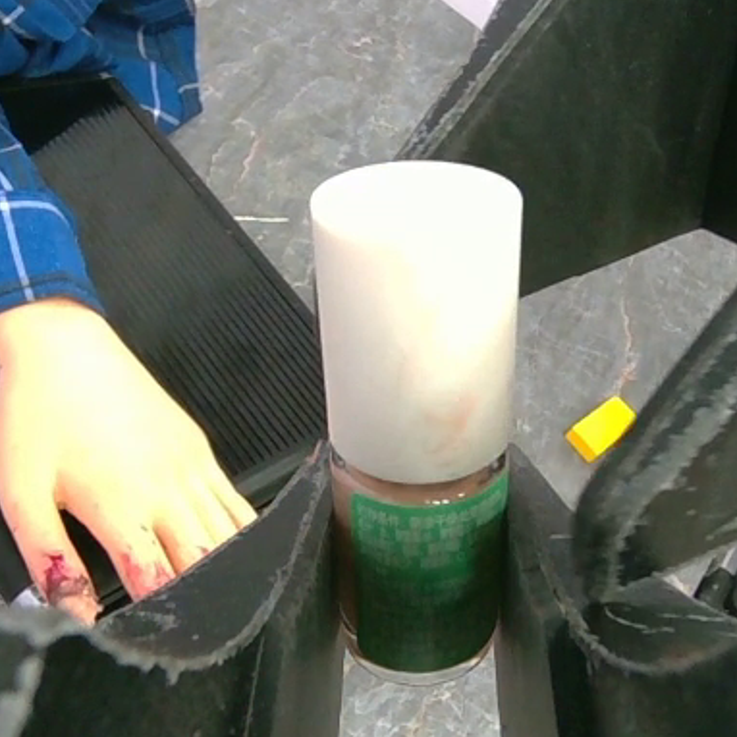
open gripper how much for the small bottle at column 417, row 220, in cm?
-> 2.1 cm
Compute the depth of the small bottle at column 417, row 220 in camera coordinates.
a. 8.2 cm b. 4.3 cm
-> a.
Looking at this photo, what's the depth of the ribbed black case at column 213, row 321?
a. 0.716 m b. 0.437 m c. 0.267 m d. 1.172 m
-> b.
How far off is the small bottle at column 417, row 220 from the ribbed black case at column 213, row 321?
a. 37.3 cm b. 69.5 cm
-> a.
